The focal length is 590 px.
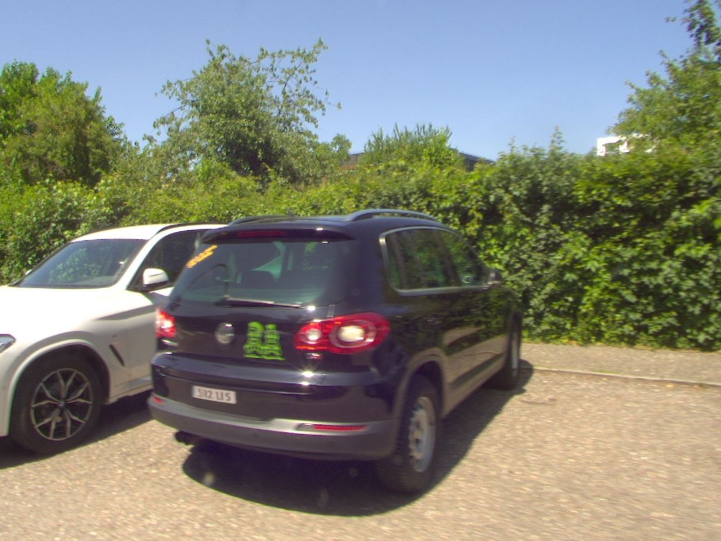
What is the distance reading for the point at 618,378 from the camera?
243 inches

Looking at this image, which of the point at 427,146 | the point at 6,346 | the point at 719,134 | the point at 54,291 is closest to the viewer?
the point at 6,346

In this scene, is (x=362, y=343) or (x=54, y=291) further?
(x=54, y=291)

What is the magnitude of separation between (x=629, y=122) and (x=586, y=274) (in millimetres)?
4594

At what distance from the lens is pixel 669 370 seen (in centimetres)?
636

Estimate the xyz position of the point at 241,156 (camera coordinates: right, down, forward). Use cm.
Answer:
(-341, -310, 1638)

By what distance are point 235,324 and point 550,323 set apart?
554 cm

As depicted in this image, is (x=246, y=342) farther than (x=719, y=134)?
No

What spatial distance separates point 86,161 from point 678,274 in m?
16.1

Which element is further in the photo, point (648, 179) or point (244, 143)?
point (244, 143)

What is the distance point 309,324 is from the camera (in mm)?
3126

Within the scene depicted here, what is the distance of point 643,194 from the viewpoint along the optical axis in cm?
737

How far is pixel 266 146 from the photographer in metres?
17.2

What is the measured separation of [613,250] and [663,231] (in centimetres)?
56

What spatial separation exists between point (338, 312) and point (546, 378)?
3.94 m

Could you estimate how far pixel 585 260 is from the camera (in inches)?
297

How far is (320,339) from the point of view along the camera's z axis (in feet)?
10.3

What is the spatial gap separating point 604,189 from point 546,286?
1.34 metres

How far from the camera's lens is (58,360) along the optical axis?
4136mm

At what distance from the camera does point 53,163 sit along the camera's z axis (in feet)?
54.3

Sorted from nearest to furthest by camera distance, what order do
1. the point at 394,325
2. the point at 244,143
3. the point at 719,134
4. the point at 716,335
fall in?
the point at 394,325 < the point at 716,335 < the point at 719,134 < the point at 244,143

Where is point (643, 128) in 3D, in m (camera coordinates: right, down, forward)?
(4.64, -2.26, 10.32)

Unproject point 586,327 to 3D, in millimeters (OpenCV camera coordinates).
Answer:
(2776, 676, 7669)
